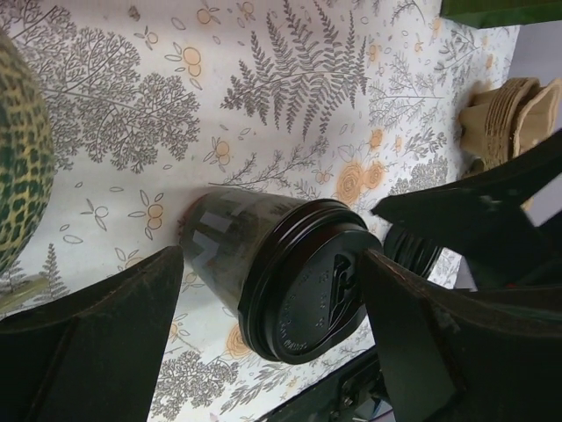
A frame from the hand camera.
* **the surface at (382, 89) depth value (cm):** 33
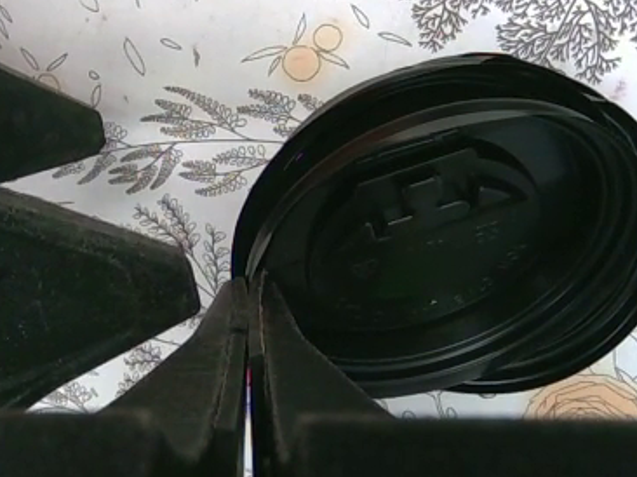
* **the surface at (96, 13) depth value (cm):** 21
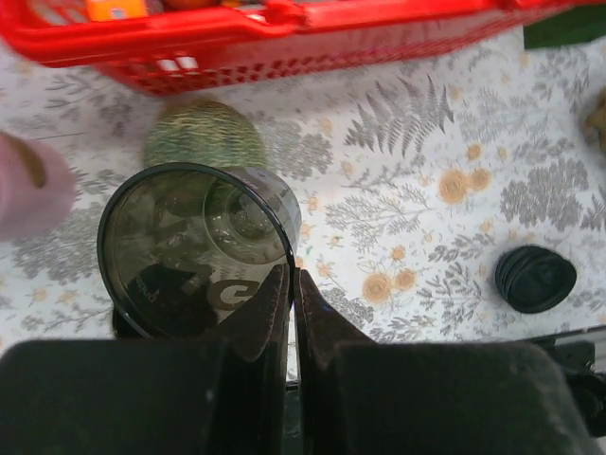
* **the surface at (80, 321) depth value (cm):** 42
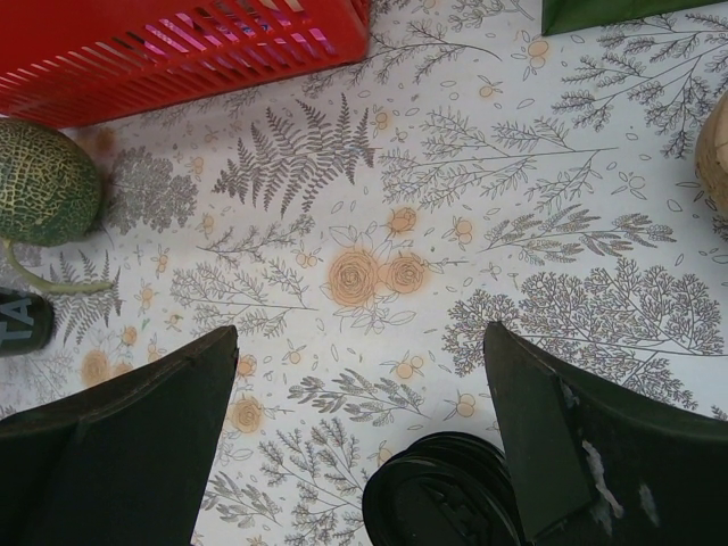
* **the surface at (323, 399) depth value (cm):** 33
